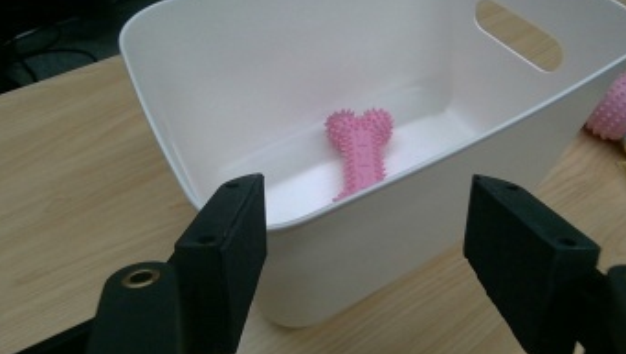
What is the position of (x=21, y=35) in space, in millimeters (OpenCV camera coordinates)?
(-1166, -565, 1637)

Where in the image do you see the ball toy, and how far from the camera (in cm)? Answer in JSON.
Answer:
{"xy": [625, 110], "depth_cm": 31.4}

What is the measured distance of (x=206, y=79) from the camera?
28.7cm

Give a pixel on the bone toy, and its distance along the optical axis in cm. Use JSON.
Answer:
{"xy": [357, 151], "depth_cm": 31.3}

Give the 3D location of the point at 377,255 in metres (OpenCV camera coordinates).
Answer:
(0.035, 0.043, 0.216)

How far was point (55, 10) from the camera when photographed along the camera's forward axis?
166.6 cm

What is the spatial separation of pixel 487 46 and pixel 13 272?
1.313ft

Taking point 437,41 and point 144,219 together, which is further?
point 437,41

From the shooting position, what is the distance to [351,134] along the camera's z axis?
1.061ft

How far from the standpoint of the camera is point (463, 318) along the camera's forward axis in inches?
10.39

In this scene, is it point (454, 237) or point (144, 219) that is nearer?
point (454, 237)

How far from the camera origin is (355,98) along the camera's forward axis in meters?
0.374

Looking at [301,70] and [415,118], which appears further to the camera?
[415,118]

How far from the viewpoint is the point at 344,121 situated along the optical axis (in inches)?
13.04

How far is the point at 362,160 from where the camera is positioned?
0.307 m

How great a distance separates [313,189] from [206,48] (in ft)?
0.439

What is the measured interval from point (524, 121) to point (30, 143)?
0.410 meters

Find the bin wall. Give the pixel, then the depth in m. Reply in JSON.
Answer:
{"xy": [217, 81], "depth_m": 0.293}

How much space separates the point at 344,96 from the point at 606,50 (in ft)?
0.662

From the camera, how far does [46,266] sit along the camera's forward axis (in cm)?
30.1
